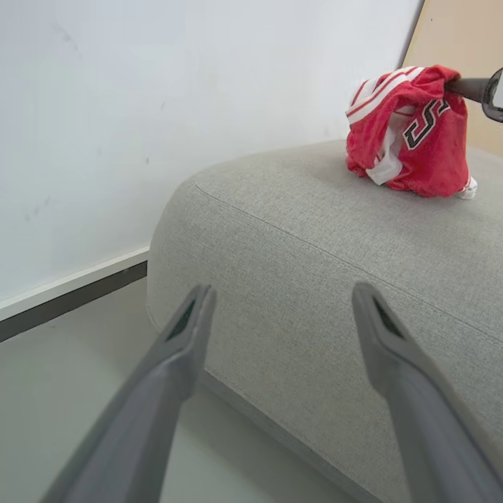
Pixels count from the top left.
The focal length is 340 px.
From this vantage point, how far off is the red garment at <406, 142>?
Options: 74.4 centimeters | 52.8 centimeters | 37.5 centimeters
37.5 centimeters
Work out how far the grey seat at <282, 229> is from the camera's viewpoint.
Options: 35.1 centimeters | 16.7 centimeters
35.1 centimeters
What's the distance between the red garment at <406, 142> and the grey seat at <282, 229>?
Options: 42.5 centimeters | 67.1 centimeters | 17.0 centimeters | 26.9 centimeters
17.0 centimeters
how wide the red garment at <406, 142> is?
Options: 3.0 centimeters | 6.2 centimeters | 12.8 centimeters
12.8 centimeters
